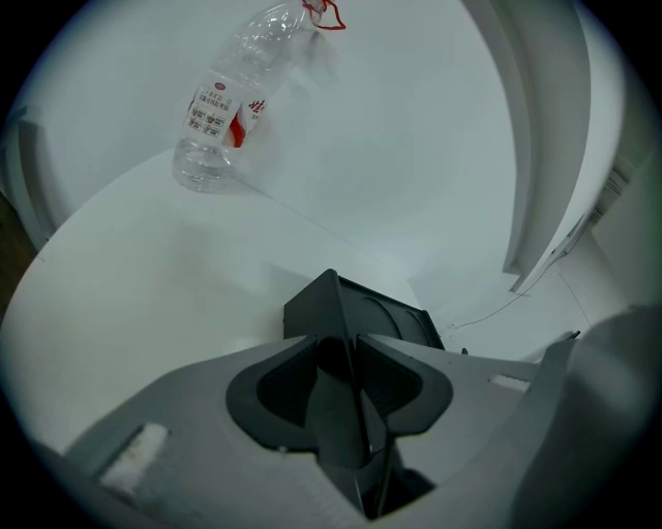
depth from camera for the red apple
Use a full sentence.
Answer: I can't spot any red apple.
